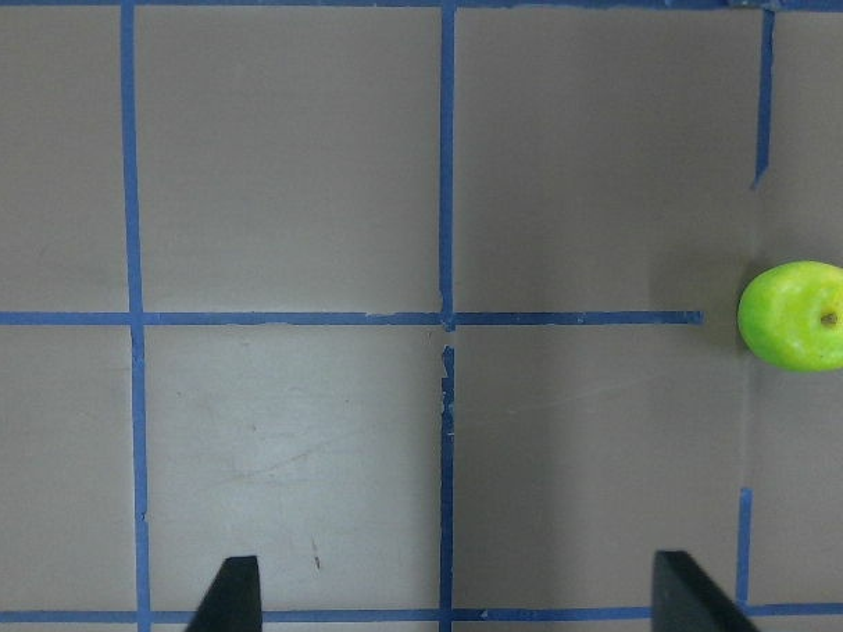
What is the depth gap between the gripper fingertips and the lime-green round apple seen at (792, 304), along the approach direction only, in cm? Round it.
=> For the fingertips to be even with the lime-green round apple seen at (792, 304), the arm must advance 29 centimeters.
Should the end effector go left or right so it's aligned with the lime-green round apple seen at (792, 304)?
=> The lime-green round apple seen at (792, 304) is positioned to the gripper's right.
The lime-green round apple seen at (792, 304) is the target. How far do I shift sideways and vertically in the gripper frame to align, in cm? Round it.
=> The alignment correction needed for the lime-green round apple seen at (792, 304) in gripper coordinates is 25 centimeters to the right and 5 centimeters up.
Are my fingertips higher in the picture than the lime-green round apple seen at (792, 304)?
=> No.
